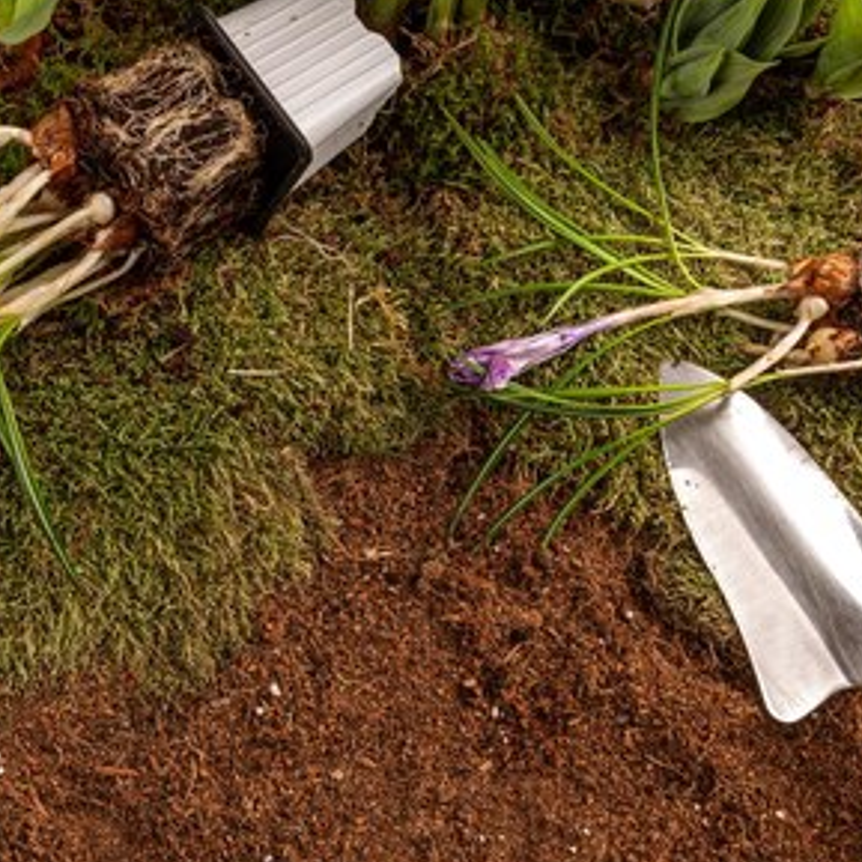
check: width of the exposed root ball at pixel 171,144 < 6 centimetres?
no

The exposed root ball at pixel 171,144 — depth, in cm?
75.2 centimetres

